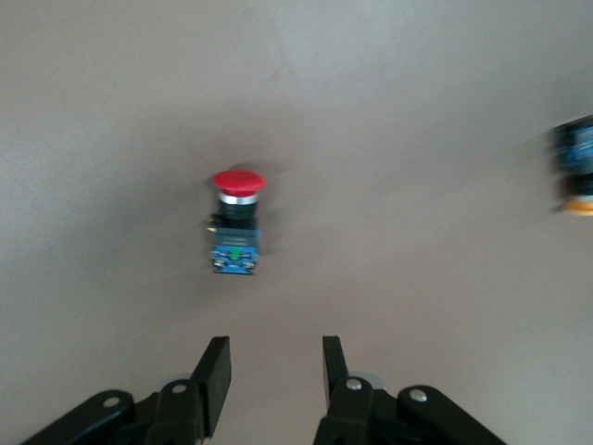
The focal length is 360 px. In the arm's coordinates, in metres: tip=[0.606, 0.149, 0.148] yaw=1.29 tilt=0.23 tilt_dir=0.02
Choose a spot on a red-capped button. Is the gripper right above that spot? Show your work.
Red-capped button: pixel (237, 183)
Going straight down, the gripper lands at: (271, 235)
Error right in the image ≈ -0.023 m
Error up in the image ≈ 0.053 m
Image right, in the arm's axes = (cos(yaw), sin(yaw)) = (cos(1.29), sin(1.29)) = (0.277, 0.961)
Image up, in the arm's axes = (-sin(yaw), cos(yaw)) = (-0.961, 0.277)
Move = error right × image right + error up × image up = -0.023 × (0.277, 0.961) + 0.053 × (-0.961, 0.277) = (-0.057, -0.007) m
Target = tip + move = (0.606, 0.149) + (-0.057, -0.007) = (0.549, 0.142) m
Length of the move = √((-0.057)² + (-0.007)²) = 0.057 m
Lined up (within 0.02 m)? 0.057 ≥ 0.02, so no
